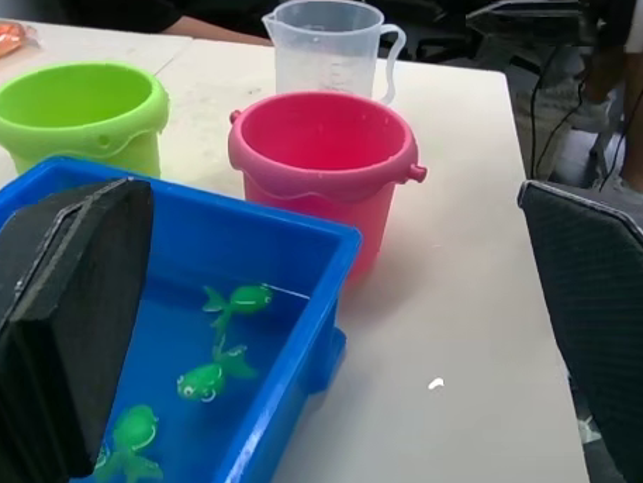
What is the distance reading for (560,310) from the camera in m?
0.088

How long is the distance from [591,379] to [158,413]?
217 millimetres

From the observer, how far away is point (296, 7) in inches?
19.64

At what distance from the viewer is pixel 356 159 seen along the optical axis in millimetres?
374

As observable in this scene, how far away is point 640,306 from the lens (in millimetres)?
69

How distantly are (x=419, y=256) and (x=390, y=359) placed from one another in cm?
9.4

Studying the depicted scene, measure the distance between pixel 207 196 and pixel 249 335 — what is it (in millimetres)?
77

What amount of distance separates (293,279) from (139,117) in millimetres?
147

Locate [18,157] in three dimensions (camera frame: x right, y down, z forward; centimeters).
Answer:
(-18.6, -5.2, 33.1)

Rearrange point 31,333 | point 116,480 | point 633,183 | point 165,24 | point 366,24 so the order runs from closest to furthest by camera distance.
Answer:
point 31,333, point 116,480, point 366,24, point 165,24, point 633,183

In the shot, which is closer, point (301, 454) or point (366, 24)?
point (301, 454)

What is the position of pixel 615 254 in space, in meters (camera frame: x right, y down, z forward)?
(0.039, 0.002, 0.073)

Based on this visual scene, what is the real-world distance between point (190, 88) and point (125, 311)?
0.544 meters

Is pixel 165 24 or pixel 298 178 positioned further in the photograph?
pixel 165 24

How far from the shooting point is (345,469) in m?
0.254

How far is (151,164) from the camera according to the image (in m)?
0.369

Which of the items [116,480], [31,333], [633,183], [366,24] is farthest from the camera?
[633,183]

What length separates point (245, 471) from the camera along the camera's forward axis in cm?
17.7

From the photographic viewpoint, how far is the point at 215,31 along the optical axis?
854 mm

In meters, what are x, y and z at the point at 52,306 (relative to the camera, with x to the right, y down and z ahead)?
(-0.029, 0.007, 0.058)

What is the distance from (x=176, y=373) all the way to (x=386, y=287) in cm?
14.3

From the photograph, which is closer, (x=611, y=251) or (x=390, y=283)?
(x=611, y=251)

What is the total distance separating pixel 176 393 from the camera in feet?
0.866
